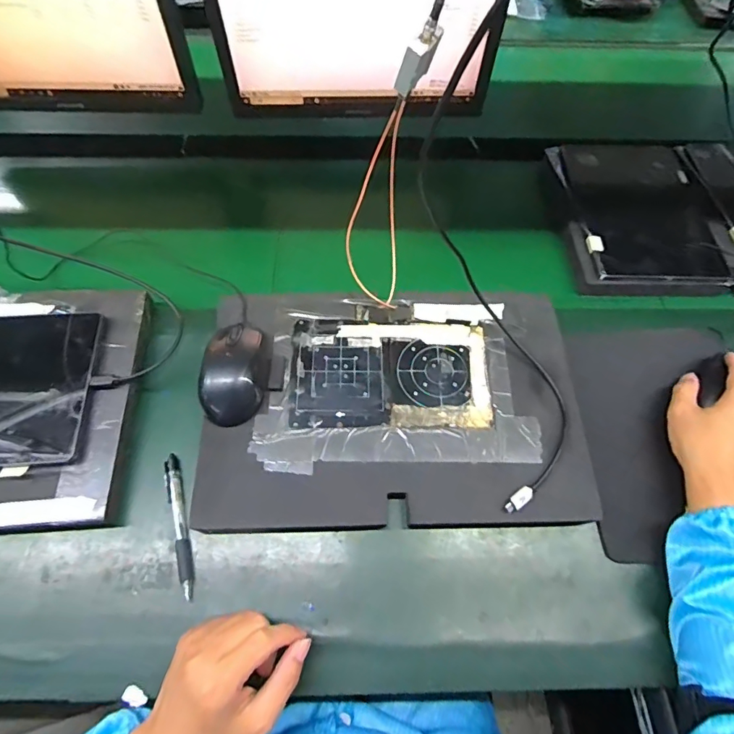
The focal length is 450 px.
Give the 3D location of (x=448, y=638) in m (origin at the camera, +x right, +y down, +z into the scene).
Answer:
(0.072, 0.240, 0.398)

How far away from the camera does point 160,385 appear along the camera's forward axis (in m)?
0.496

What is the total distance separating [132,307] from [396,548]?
0.389m

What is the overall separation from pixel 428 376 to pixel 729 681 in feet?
1.114

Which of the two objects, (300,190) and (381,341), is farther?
(300,190)

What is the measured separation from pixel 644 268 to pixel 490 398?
1.028 feet

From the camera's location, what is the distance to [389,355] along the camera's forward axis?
1.625 ft

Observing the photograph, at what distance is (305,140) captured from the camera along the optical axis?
74.9 cm

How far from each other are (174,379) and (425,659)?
374mm

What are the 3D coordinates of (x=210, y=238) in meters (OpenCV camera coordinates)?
(-0.221, -0.181, 0.636)

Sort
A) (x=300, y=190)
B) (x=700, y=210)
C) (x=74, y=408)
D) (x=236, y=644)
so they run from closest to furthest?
(x=236, y=644)
(x=74, y=408)
(x=700, y=210)
(x=300, y=190)

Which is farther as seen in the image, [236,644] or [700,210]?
[700,210]

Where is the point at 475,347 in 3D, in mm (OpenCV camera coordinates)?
(121, -21, 499)

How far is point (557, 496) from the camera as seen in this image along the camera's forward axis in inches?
16.70

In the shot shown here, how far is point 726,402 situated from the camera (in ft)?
1.450

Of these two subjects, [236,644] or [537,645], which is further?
[537,645]

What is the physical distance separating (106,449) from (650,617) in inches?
20.97

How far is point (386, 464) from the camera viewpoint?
1.450 feet

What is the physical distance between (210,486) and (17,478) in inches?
6.83

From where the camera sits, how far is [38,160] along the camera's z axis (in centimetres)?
71.0

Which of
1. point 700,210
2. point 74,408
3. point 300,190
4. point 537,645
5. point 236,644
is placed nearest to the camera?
point 236,644

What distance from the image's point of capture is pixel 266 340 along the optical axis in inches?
19.20

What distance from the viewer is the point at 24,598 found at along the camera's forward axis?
0.394m
